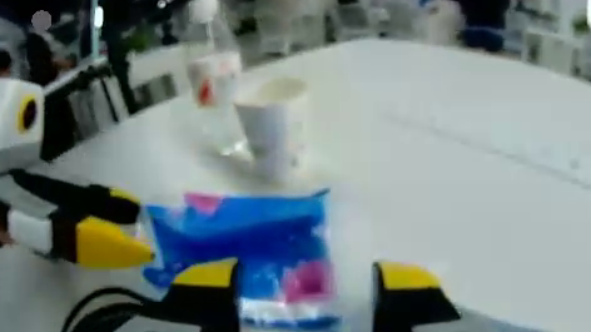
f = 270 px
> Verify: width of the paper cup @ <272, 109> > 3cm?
Yes.
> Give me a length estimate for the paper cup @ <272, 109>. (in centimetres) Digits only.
9.6
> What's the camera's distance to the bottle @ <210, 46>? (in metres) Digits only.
0.240
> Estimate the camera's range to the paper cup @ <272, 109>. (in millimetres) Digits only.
197
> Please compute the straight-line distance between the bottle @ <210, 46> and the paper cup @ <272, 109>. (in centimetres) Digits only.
10.8
